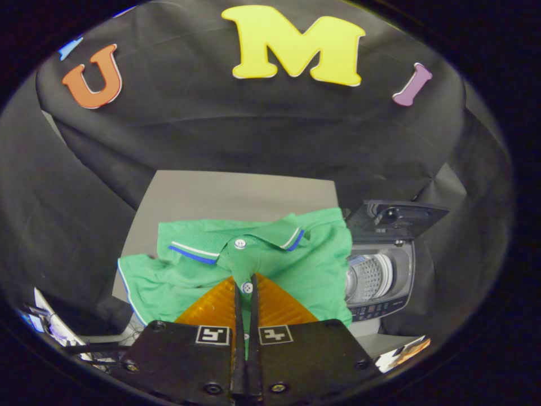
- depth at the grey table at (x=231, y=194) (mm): 305
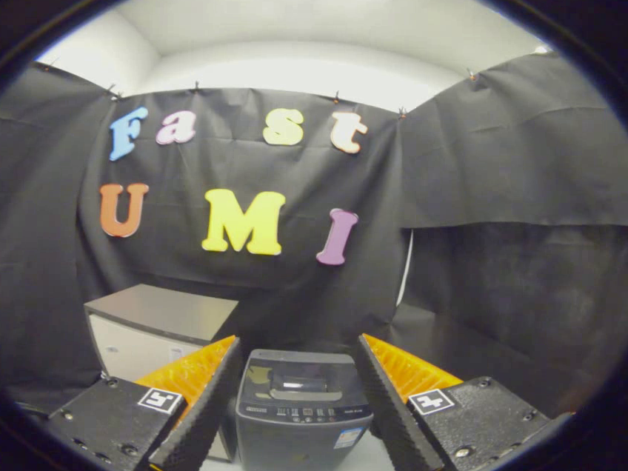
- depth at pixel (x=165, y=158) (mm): 825
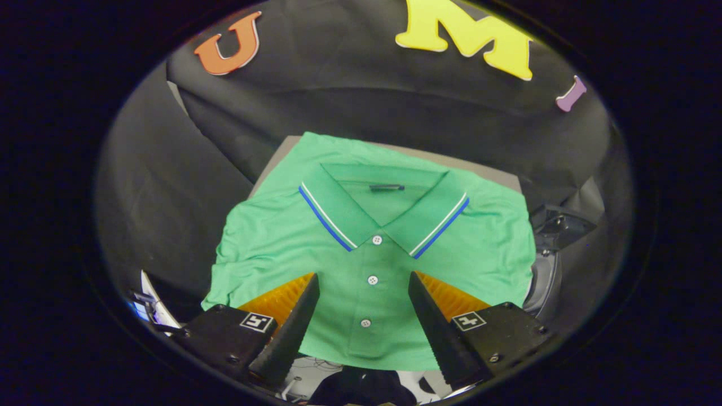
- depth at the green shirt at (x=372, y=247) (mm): 158
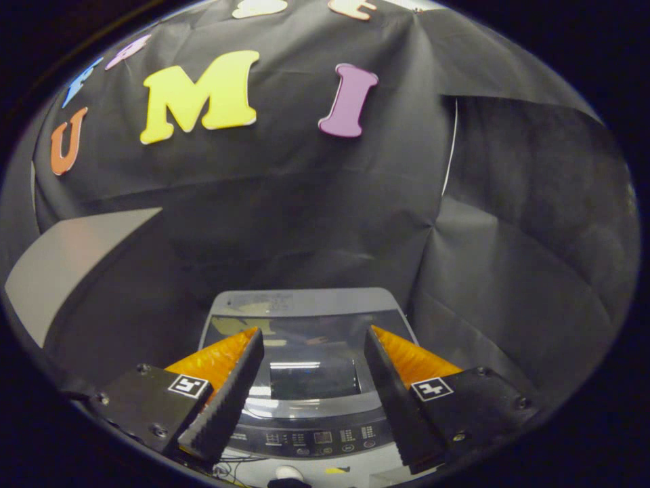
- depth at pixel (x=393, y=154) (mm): 471
